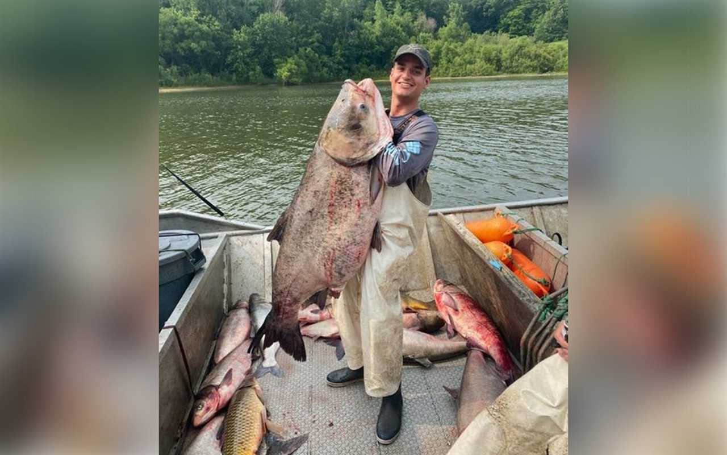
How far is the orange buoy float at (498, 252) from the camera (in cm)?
425.8
